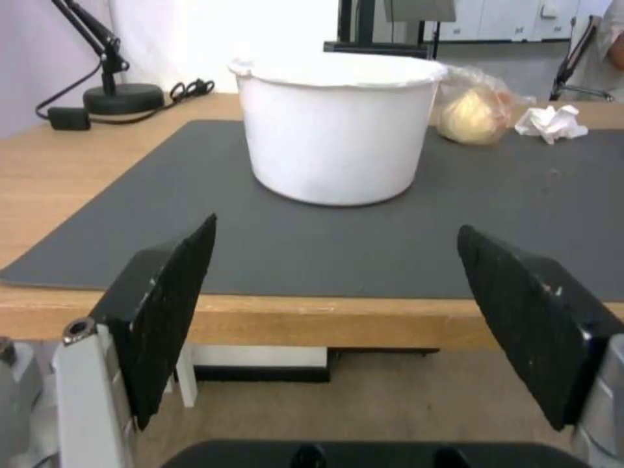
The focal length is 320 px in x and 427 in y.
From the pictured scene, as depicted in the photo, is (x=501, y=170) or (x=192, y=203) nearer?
(x=192, y=203)

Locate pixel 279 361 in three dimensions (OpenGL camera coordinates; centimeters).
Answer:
(-11.5, -33.5, -113.4)

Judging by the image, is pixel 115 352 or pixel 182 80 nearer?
pixel 115 352

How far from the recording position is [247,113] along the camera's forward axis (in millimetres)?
301

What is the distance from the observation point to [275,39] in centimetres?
76.3

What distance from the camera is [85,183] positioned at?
1.095 ft

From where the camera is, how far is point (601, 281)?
223 mm

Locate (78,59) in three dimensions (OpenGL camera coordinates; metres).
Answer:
(-0.557, 0.318, -0.747)

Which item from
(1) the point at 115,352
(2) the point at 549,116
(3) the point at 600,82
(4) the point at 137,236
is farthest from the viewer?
(3) the point at 600,82

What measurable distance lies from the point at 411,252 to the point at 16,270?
0.282 metres

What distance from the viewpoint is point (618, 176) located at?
1.235 ft

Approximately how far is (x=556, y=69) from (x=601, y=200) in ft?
11.108

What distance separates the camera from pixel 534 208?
308mm

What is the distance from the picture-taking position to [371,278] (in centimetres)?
22.1

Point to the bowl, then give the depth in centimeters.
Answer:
(337,127), 25.8 centimeters

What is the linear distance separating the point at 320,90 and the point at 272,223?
3.62 inches

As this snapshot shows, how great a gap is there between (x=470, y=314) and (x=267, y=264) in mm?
139

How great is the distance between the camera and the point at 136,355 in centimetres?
7.8
